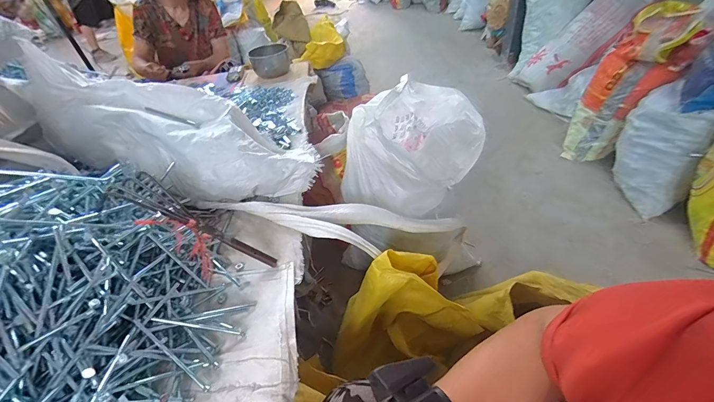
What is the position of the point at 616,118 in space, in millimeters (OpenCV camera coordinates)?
(974, -310, 1229)

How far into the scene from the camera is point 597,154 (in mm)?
1305

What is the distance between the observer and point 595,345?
25.6 centimetres

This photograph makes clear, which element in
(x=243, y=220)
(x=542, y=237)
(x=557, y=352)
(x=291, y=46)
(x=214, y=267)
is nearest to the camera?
(x=557, y=352)

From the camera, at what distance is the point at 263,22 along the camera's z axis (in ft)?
7.509

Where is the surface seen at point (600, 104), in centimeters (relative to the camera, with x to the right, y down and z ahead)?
(93.4, -36.9, 125.9)

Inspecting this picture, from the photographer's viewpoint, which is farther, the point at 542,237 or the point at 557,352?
the point at 542,237

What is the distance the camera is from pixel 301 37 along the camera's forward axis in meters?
1.614

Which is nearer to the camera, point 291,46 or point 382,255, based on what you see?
point 382,255

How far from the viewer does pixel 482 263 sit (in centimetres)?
109.1

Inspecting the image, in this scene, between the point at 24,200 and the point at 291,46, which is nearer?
the point at 24,200

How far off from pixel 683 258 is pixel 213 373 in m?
1.264

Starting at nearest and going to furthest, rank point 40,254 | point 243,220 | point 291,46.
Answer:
1. point 40,254
2. point 243,220
3. point 291,46

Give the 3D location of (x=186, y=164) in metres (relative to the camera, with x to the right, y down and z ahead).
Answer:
(-0.341, -0.074, 0.657)

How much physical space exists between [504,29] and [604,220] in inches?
46.43

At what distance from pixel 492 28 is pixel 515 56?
299mm

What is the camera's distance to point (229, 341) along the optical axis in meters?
0.502

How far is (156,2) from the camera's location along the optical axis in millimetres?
1325

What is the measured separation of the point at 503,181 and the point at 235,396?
4.069 feet

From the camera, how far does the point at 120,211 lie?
0.526m

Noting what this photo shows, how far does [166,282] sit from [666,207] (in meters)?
1.442

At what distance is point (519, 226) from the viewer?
116.3 centimetres

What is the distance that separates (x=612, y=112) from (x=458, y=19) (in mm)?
1635
